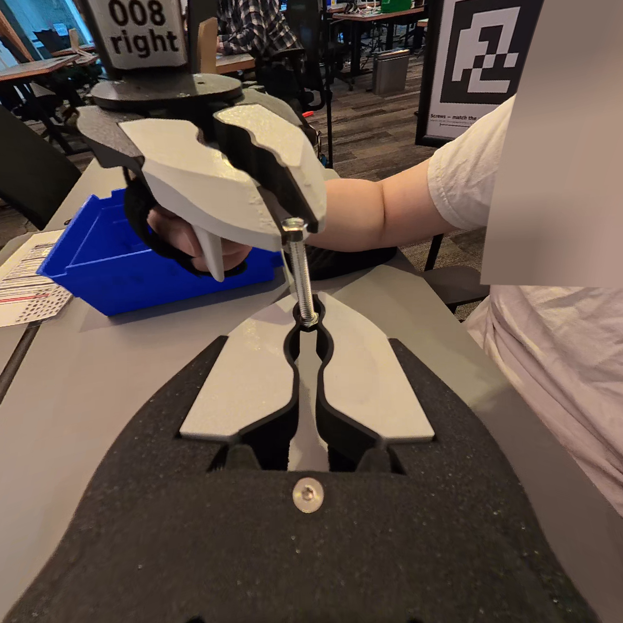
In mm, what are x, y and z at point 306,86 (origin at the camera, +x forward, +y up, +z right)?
(1897, 1631, -39)

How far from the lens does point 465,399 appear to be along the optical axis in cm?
27.4

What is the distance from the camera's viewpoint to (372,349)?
0.091m

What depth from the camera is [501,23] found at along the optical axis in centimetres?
46.0

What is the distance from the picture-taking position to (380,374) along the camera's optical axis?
0.081m

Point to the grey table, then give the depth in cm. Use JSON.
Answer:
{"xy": [101, 371], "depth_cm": 33.8}

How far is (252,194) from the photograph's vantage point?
0.081 meters

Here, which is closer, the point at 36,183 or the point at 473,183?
the point at 473,183

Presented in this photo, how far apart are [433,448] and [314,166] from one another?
100 mm

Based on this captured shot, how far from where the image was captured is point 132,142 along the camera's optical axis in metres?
0.097

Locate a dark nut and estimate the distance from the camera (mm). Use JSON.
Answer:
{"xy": [308, 324], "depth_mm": 109}

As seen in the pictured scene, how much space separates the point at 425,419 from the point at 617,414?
0.940 feet

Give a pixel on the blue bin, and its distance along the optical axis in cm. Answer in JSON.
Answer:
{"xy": [141, 269], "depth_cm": 34.2}

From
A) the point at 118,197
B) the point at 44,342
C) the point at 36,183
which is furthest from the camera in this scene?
the point at 36,183

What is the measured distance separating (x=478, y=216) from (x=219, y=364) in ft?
1.121

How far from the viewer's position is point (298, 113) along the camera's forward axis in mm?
1509

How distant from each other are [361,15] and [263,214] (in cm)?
481.8

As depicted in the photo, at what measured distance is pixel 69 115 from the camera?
3.986m

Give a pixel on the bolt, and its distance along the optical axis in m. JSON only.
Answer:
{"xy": [301, 269], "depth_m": 0.093}

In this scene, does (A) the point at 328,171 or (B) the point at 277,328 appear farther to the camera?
(A) the point at 328,171

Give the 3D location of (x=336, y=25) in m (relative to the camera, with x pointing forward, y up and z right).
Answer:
(3.738, 4.086, 0.355)
